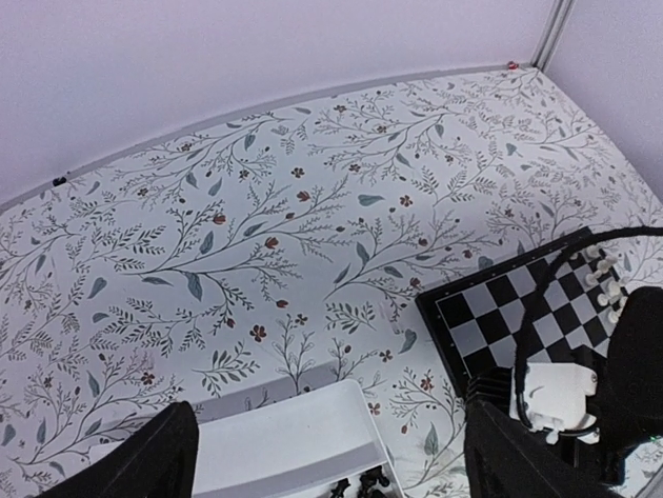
Along the camera's viewing axis, the point at x=73, y=379 is 0.309 m out.
Along the camera's viewing axis, the point at x=238, y=61 is 0.458 m out.
Along the camera's viewing axis, the point at x=98, y=266 is 0.378 m out.
Along the camera's viewing axis, the point at x=122, y=155 is 0.470 m out.
